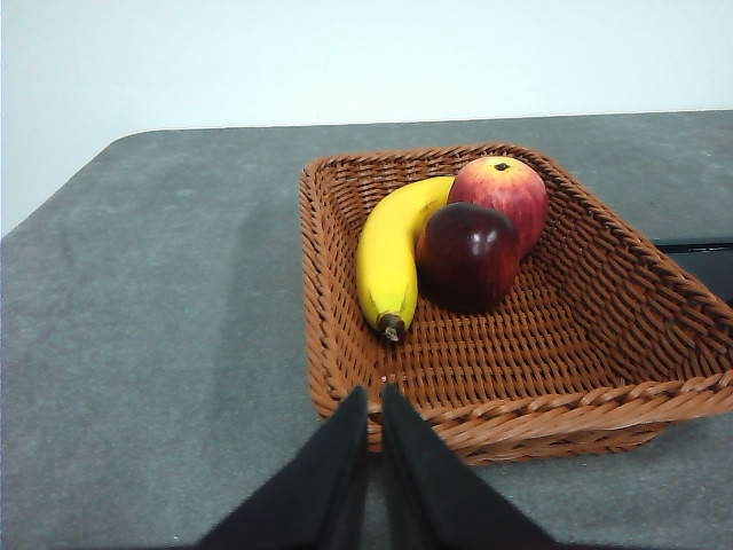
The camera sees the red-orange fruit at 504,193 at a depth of 33.6 cm.
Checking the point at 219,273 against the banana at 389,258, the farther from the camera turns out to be the point at 219,273.
